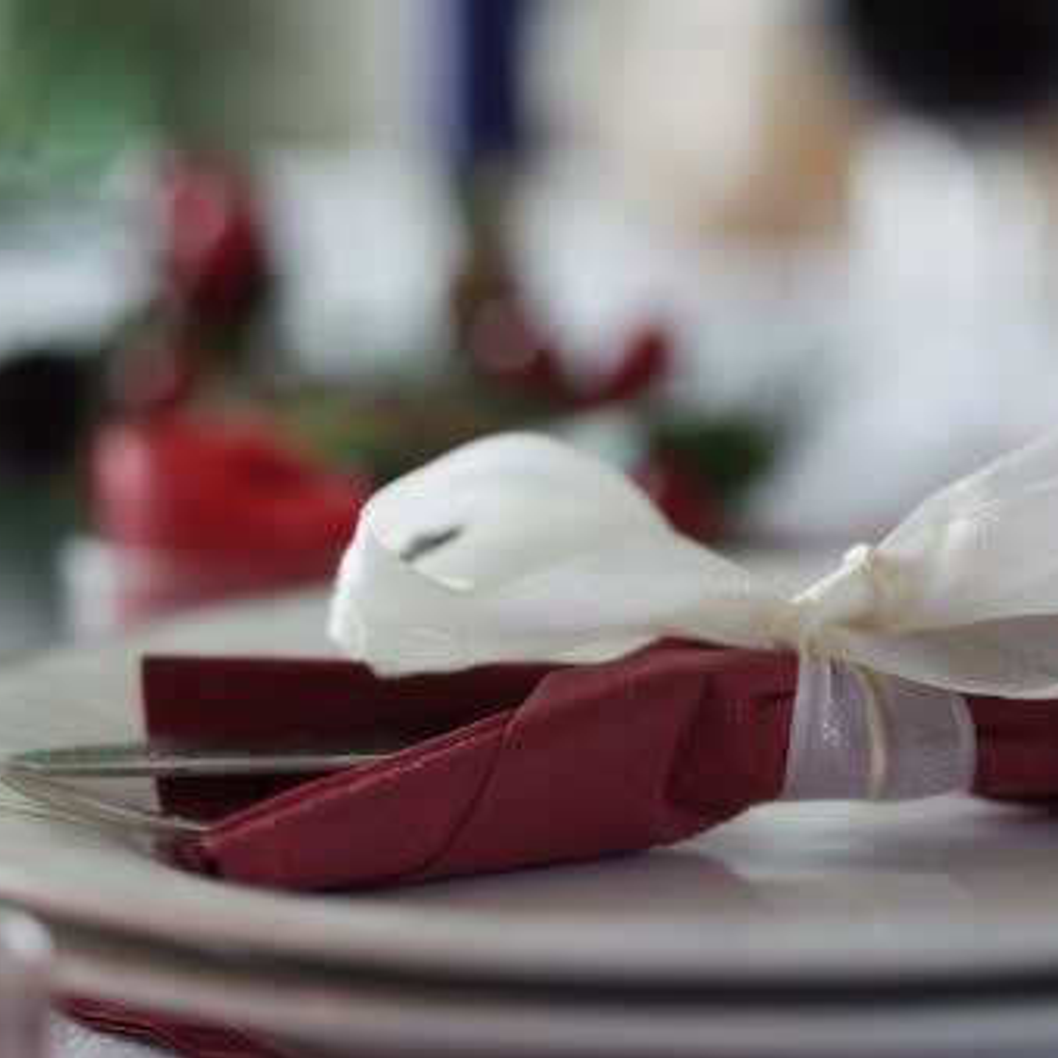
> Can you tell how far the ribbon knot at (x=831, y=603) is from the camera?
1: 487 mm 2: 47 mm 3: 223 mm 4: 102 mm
1: 487 mm
